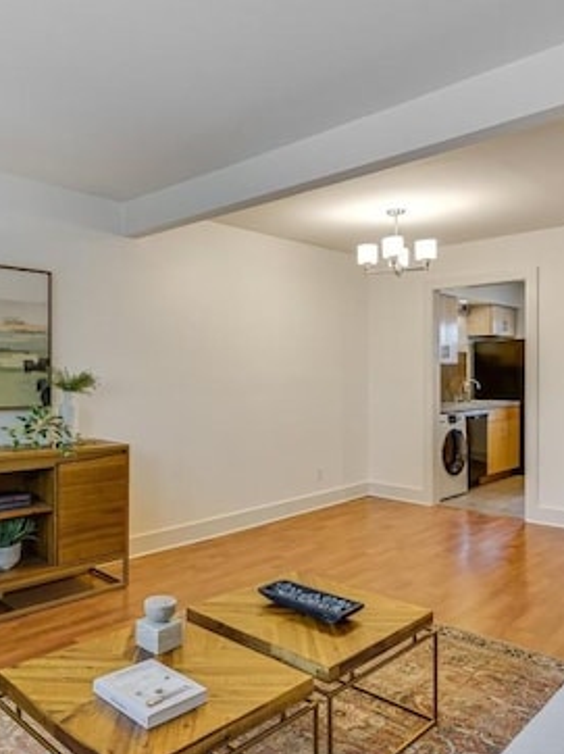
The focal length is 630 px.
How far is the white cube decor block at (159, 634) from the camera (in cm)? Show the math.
Edges: (133, 636), (183, 636)
Actual size ≈ 14.6 cm
Size in the image = 183 - 133 = 50 px
Distance from the camera = focal length × actual size / size in the image = 630 × 14.6 / 50 = 184.0 cm
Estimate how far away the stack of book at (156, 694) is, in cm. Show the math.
Edges: (92, 687), (206, 697)
Actual size ≈ 28.4 cm
Size in the image = √((206 - 92)² + (697 - 687)²) = 114 px
Distance from the camera = focal length × actual size / size in the image = 630 × 28.4 / 114 = 156.9 cm
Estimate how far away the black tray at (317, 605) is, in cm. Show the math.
Edges: (257, 587), (353, 616)
Actual size ≈ 33.8 cm
Size in the image = √((353 - 257)² + (616 - 587)²) = 100 px
Distance from the camera = focal length × actual size / size in the image = 630 × 33.8 / 100 = 212.9 cm
